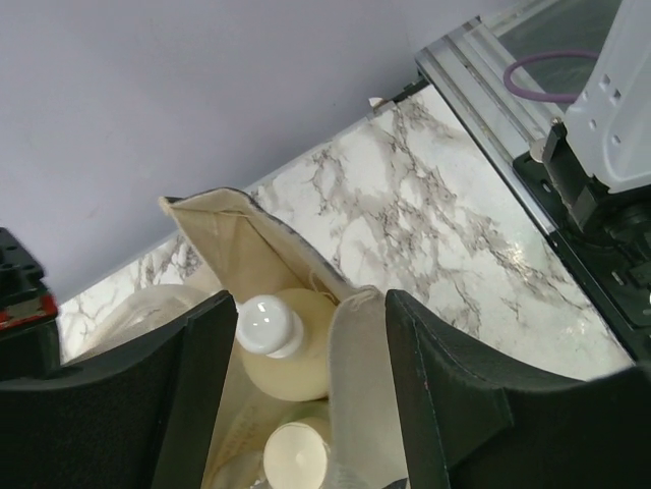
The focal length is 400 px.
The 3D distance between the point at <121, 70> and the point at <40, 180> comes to 18.8 centimetres.
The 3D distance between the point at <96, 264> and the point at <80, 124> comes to 27.6 centimetres.
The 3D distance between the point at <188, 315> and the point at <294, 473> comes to 19.1 centimetres.
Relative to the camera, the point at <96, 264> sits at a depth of 63.9 centimetres.
